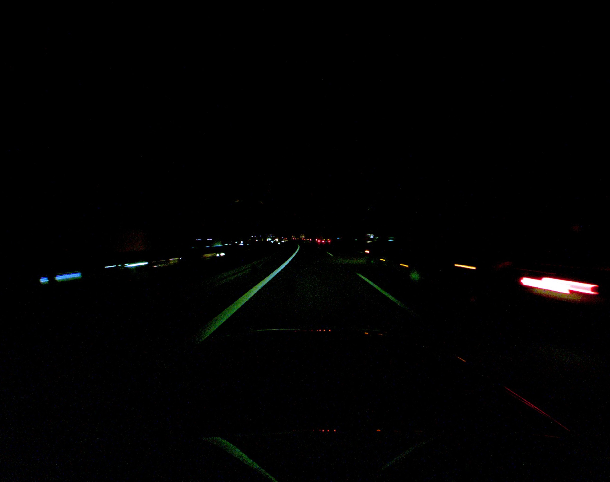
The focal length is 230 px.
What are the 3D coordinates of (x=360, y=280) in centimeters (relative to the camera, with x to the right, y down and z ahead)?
(193, 151, 862)

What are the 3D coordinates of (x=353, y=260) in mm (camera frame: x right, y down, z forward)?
(3182, 1498, 16543)

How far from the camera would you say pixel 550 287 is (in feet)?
9.52

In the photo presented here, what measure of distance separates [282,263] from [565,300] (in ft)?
43.5

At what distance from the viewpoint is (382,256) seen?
925cm

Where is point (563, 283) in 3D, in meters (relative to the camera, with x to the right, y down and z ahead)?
(2.99, 0.50, 2.69)

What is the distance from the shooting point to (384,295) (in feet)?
20.3

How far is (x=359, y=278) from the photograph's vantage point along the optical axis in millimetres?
9079

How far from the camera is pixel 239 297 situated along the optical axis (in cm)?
618

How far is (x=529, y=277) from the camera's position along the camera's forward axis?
3037 mm

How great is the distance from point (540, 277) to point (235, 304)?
5591 millimetres

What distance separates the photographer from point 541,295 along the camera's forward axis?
2898 millimetres

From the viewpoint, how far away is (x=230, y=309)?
5187mm

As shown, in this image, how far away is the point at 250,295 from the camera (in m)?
6.45
